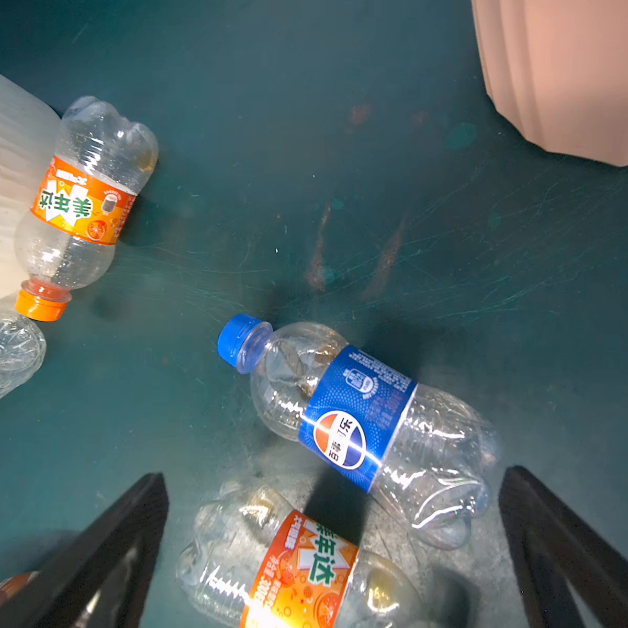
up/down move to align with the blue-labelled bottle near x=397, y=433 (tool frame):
down by 4 cm
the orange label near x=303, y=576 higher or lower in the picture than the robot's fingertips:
lower
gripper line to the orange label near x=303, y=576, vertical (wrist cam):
down by 11 cm
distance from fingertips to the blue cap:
13 cm
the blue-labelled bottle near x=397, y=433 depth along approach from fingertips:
5 cm
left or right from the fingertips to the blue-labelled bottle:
right
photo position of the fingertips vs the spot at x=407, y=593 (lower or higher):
higher
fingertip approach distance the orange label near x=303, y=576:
3 cm
